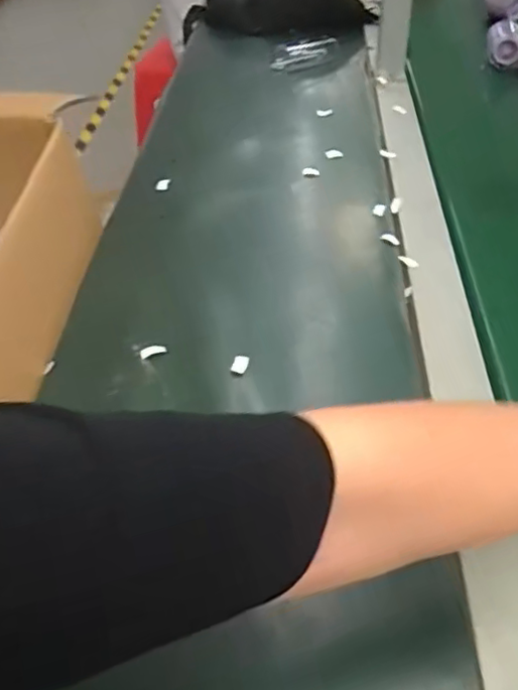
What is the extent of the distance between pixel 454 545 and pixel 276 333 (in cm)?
45.7

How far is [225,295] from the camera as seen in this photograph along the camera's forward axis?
722 mm

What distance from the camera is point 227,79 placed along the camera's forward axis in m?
1.00

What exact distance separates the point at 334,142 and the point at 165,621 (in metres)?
0.65

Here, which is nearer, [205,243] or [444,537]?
[444,537]

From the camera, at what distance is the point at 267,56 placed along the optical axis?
3.164 feet

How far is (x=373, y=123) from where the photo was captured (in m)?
0.81

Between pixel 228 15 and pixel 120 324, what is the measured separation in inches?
28.00

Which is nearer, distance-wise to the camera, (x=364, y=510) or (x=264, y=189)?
(x=364, y=510)

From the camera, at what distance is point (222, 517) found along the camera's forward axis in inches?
10.06

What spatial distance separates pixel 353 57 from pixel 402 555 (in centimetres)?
93.1

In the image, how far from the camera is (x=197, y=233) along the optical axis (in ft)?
2.35

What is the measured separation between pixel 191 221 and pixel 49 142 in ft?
0.52

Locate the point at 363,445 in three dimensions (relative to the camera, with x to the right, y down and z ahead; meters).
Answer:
(0.044, 0.041, 0.261)

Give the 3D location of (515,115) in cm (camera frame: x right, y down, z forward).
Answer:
(44.2, -39.6, 103.3)

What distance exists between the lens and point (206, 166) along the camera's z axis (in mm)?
776

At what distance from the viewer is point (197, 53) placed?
3.517 ft

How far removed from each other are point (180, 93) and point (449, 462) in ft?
2.88

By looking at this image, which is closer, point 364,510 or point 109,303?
point 364,510

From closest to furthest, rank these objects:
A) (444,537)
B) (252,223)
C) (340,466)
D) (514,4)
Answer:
(340,466) → (444,537) → (252,223) → (514,4)

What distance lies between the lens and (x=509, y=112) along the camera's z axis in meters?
1.03

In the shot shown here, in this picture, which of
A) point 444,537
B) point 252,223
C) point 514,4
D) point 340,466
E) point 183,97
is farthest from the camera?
point 514,4

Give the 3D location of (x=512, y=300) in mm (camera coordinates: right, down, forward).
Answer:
(311, -54, 745)
